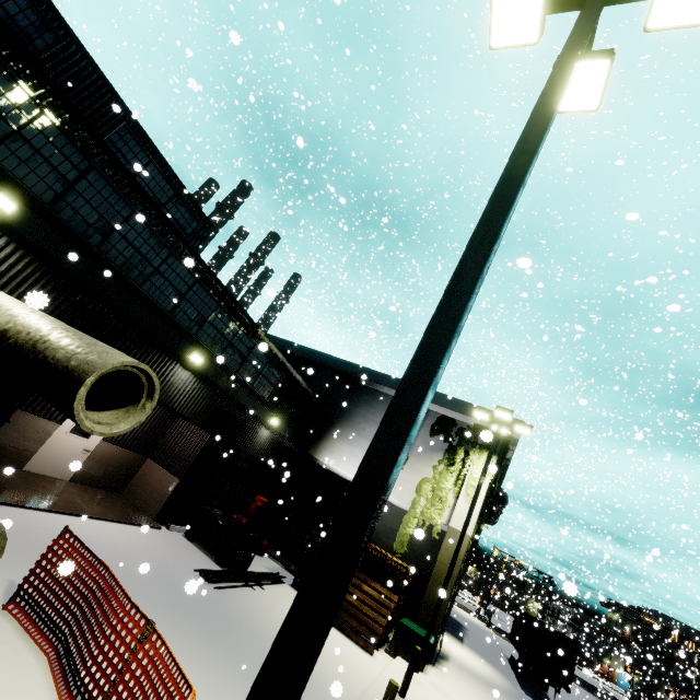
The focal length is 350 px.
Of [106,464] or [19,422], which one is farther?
[106,464]

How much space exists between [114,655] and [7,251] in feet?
25.4

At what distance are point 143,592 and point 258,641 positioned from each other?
297 centimetres

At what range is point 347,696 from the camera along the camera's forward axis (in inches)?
325

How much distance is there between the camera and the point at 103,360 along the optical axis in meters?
4.52

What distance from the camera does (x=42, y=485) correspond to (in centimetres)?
1004

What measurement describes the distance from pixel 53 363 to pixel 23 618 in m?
3.86

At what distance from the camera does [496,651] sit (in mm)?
25859

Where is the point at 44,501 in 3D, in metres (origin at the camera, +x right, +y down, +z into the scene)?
(-7.97, 3.95, 9.12)

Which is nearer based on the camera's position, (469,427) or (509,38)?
(509,38)

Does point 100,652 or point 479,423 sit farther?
point 479,423

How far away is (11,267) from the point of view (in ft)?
24.2

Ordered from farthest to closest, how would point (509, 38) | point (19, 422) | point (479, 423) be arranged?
point (479, 423), point (19, 422), point (509, 38)

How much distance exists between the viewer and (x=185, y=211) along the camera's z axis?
13508 mm

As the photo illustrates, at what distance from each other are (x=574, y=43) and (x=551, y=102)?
113 centimetres

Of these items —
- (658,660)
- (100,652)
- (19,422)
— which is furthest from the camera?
(658,660)

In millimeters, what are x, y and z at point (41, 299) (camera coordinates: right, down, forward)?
(-2866, -472, 3246)

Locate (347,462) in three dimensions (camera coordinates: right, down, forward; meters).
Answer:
(-0.15, 6.06, 18.91)

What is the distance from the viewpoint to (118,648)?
439 centimetres

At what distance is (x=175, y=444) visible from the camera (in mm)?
13750

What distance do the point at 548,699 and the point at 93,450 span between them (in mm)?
28876

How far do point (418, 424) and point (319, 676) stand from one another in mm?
9853

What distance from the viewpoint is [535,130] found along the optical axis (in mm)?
3055
